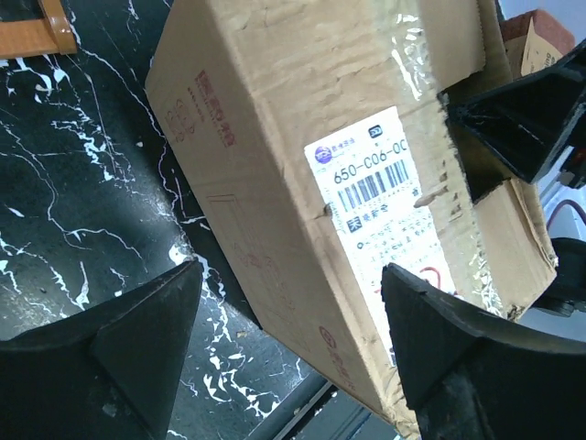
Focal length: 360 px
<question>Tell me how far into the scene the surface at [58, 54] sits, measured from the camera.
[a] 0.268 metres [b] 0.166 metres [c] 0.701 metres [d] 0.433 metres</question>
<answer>a</answer>
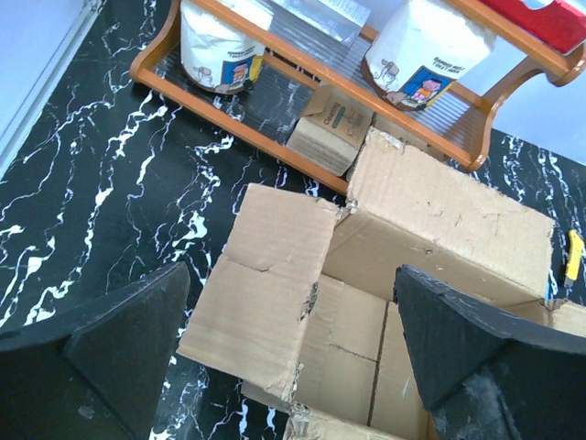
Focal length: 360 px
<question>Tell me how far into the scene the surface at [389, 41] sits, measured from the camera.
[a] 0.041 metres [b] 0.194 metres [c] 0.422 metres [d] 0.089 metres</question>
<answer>c</answer>
